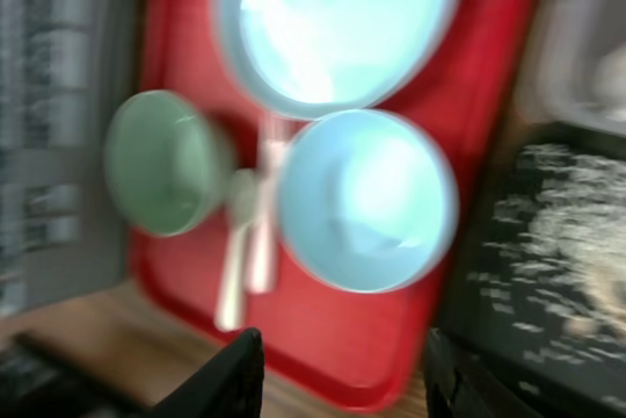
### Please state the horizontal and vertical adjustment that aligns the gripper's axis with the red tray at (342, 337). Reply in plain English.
Go 2 mm to the left and 159 mm down.

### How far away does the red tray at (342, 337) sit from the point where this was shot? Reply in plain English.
Around 316 mm.

